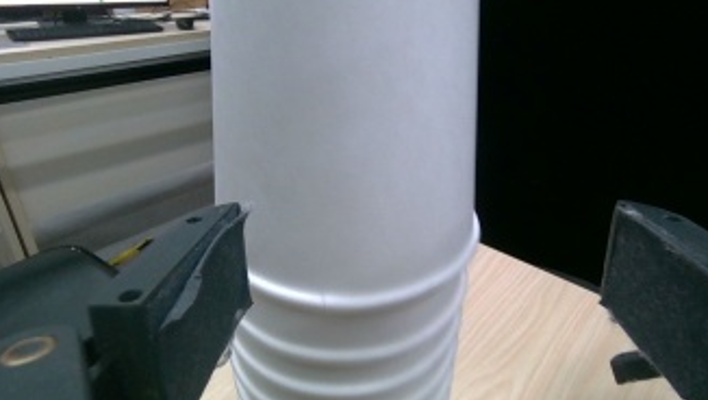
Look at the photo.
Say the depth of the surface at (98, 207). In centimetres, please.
159.0 cm
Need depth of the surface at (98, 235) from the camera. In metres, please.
1.620 m
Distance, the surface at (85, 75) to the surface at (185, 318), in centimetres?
120.3 cm
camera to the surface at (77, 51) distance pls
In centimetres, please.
129.8 cm
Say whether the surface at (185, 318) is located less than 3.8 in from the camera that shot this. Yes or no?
Yes
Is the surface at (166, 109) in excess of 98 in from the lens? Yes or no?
No
